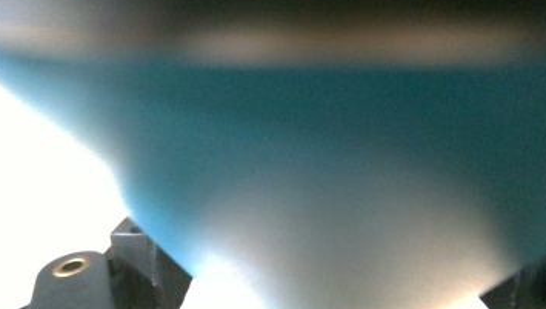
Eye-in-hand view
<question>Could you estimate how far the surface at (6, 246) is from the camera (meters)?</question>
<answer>It's about 0.184 meters away.</answer>
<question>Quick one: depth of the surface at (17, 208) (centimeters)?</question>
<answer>Approximately 20.0 centimeters.</answer>
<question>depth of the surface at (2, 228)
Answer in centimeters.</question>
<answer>About 19.2 centimeters from the camera.</answer>
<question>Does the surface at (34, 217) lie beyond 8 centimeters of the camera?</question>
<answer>yes</answer>
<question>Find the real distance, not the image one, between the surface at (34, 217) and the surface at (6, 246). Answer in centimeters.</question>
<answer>Straight line: 1.9 centimeters.</answer>
